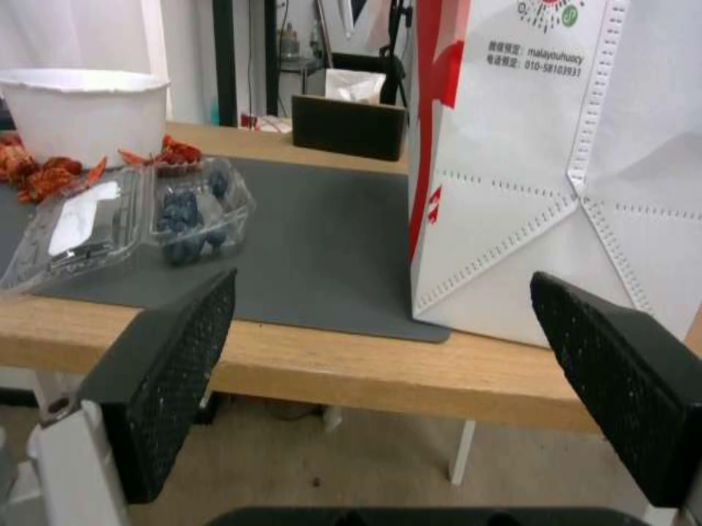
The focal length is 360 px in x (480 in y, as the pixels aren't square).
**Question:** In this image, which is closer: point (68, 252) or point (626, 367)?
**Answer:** point (626, 367)

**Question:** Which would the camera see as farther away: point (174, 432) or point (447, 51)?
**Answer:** point (447, 51)

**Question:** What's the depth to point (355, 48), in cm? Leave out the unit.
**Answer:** 247.9

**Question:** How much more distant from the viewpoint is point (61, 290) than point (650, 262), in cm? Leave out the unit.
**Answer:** 6.4

